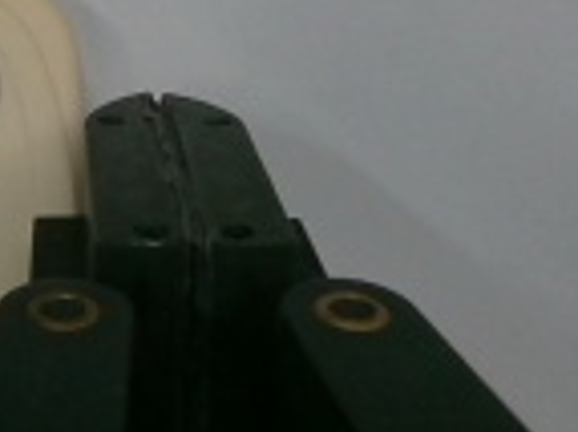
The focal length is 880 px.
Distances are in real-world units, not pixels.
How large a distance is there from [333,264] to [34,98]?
43 mm

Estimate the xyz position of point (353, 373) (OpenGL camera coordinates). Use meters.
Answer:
(0.004, -0.011, -0.069)

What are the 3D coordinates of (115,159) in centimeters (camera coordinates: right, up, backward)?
(-1.7, 0.6, -8.7)

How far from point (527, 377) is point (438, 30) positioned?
4.9 cm

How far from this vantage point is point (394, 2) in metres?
0.13

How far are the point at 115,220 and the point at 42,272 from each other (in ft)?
0.03

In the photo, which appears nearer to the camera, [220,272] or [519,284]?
[220,272]

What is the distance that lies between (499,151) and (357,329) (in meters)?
0.06

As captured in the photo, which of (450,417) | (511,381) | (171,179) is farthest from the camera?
(511,381)

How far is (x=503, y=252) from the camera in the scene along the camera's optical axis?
0.410 feet

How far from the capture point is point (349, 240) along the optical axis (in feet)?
0.39

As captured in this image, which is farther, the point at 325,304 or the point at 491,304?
the point at 491,304

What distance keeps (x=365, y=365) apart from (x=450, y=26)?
7.7 centimetres

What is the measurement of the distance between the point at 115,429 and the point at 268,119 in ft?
0.23

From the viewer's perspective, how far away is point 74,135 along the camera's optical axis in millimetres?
94

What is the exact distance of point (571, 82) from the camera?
5.31 inches

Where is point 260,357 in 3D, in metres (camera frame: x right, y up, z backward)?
(-0.003, -0.013, -0.082)

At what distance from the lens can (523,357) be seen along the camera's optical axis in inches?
4.78

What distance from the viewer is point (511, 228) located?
0.13 metres

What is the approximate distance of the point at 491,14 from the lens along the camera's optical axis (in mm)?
136

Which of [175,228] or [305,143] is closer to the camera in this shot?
[175,228]

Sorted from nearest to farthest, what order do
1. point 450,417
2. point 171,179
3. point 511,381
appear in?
point 450,417
point 171,179
point 511,381

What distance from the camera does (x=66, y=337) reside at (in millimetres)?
67
